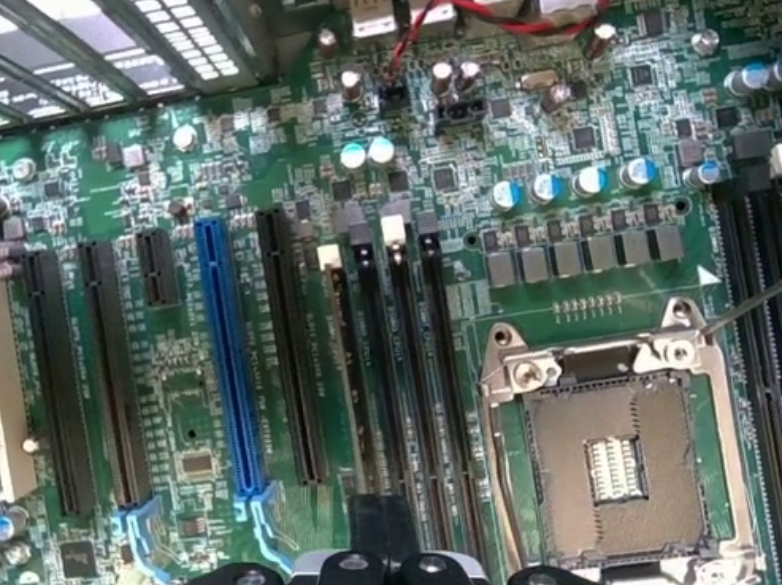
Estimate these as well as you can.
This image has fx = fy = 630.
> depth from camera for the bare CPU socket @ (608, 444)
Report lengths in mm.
199 mm
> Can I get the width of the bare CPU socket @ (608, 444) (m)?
0.049 m
